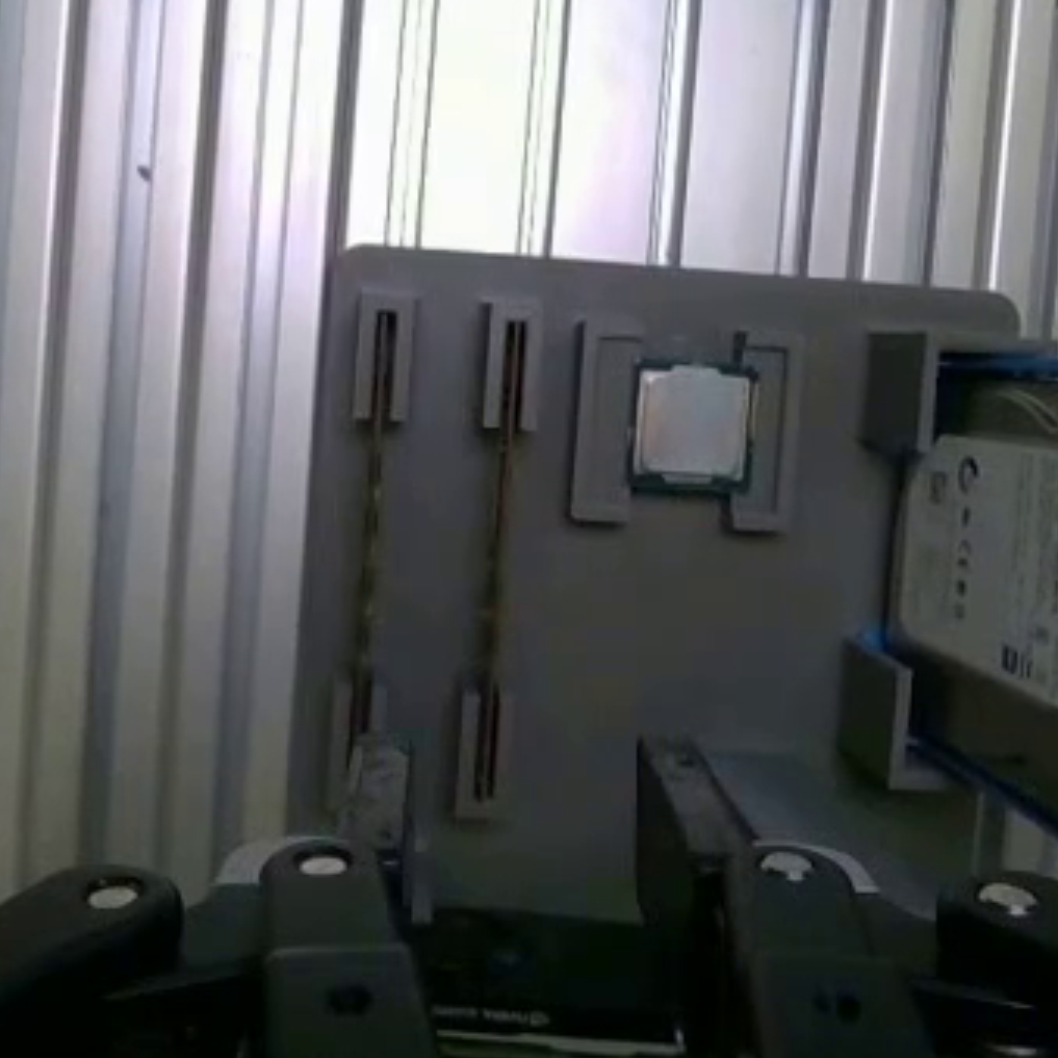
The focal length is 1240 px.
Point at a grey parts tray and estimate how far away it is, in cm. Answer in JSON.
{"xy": [681, 582], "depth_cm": 36.6}
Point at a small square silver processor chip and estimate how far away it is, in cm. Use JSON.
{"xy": [691, 426], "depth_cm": 35.3}
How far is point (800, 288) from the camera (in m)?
0.36
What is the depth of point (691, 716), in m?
0.37
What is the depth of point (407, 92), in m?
0.36
